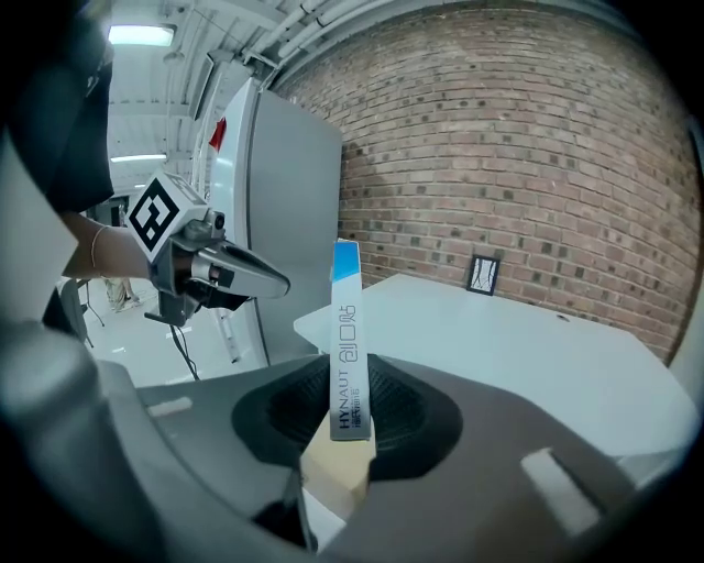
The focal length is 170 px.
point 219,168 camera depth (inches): 21.1
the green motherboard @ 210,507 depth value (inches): no green motherboard in this image
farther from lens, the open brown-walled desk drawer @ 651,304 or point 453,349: not in frame
